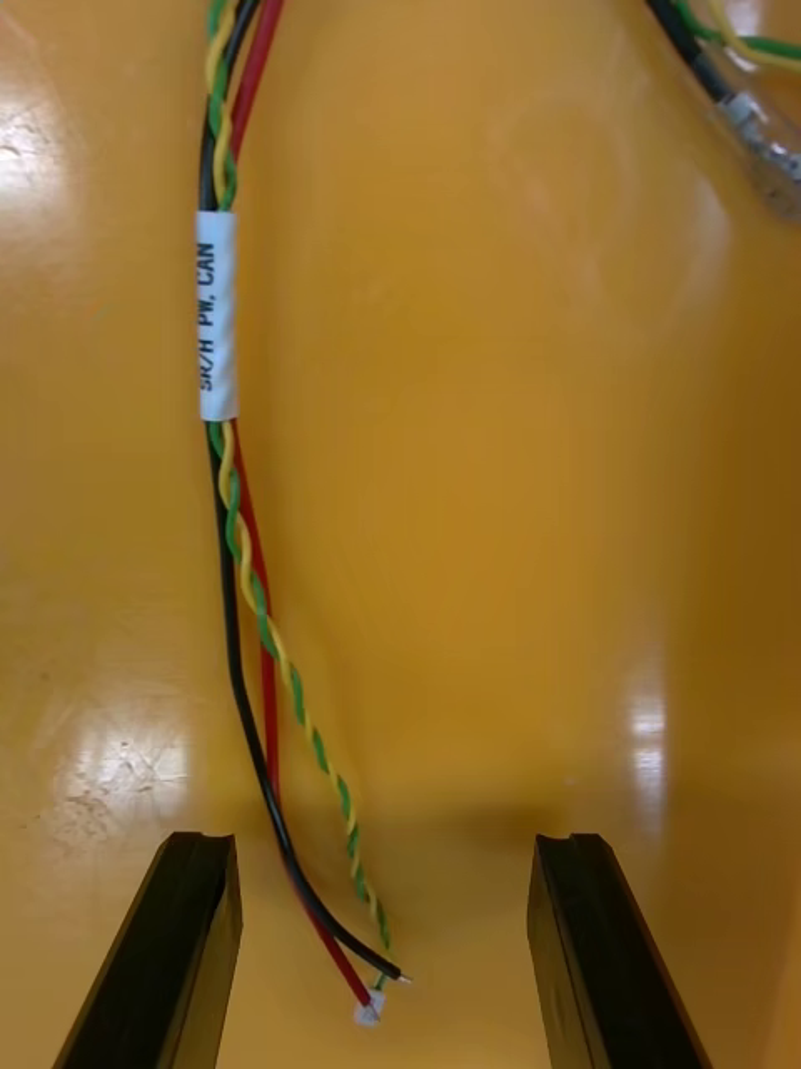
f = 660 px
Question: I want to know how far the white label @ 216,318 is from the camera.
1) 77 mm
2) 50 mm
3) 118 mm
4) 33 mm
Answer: 1

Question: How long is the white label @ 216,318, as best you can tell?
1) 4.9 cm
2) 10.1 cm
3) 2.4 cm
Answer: 3

